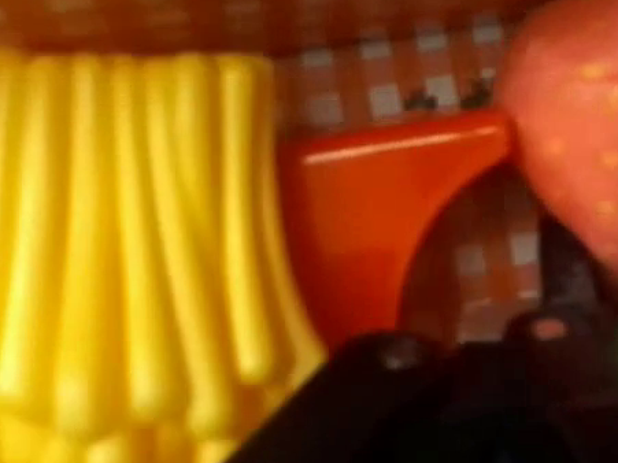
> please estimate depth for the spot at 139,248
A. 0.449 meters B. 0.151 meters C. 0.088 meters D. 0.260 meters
B
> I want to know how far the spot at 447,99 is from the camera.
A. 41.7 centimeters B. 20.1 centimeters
B
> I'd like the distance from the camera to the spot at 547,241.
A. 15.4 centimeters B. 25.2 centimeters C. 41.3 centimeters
A
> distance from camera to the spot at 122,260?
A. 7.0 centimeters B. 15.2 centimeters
B
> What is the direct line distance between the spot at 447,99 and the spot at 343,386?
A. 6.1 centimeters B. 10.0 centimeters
B
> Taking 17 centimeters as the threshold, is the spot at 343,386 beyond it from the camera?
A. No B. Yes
A
